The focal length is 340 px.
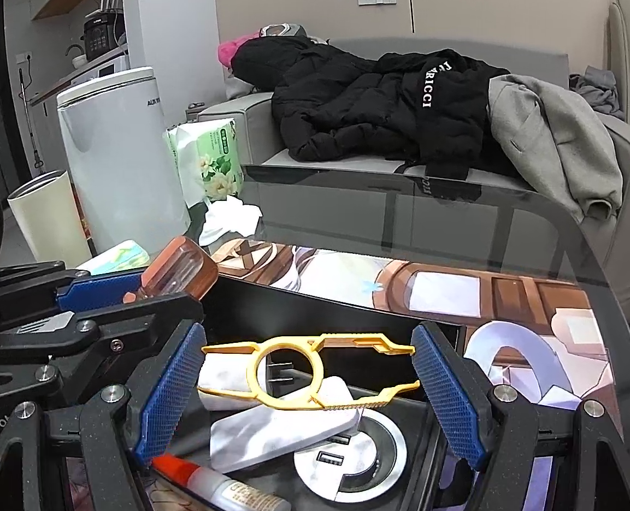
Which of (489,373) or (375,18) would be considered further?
(375,18)

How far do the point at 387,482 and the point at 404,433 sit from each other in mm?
42

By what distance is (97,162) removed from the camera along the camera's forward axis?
305 millimetres

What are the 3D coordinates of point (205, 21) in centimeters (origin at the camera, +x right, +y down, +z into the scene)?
(-56.8, -121.5, 135.9)

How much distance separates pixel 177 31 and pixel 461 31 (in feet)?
4.204

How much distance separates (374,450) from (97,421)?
5.37 inches

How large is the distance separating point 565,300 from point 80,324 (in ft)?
1.144

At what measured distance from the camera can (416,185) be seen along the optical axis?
0.496 m

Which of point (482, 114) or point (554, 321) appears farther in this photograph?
point (482, 114)

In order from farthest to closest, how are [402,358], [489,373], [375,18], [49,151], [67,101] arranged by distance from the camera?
[49,151] → [375,18] → [67,101] → [489,373] → [402,358]

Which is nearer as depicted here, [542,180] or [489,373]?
[489,373]

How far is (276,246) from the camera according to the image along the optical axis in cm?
36.7

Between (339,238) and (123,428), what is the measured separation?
0.327 meters

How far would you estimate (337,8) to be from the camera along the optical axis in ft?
3.902

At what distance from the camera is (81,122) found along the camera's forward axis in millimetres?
274

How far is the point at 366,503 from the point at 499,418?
0.114 meters

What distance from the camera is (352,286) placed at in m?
0.299

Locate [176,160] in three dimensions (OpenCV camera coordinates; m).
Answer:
(-0.189, -0.129, 0.416)

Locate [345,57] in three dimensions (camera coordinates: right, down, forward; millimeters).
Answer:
(110, -702, 1040)

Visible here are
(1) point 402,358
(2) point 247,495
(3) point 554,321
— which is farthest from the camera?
(3) point 554,321

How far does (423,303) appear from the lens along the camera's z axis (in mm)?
271

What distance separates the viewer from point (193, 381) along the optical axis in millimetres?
101

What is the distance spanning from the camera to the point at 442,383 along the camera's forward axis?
0.290 ft
